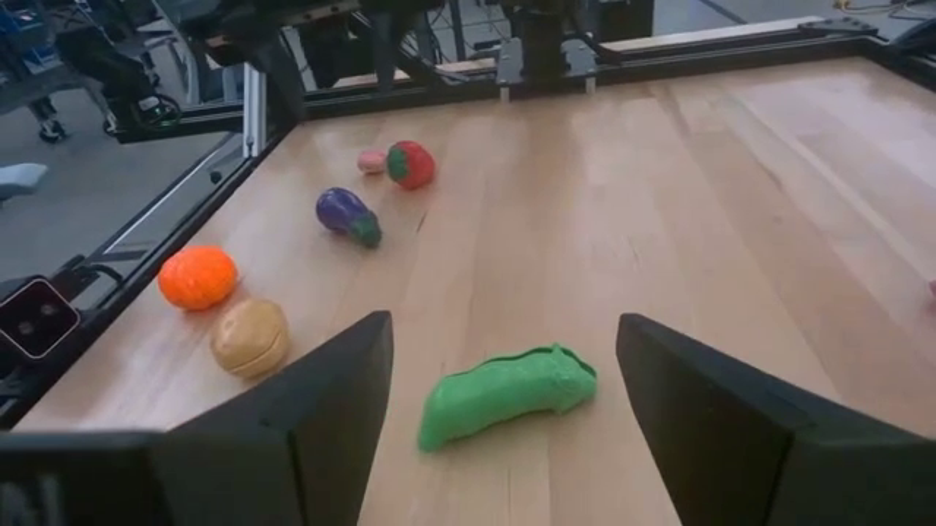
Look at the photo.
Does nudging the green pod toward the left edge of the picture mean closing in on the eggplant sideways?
yes
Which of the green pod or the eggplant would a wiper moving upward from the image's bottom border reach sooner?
the green pod
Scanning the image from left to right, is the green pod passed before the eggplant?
no
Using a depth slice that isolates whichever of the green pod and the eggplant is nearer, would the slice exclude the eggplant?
yes
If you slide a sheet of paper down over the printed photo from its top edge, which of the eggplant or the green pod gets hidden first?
the eggplant
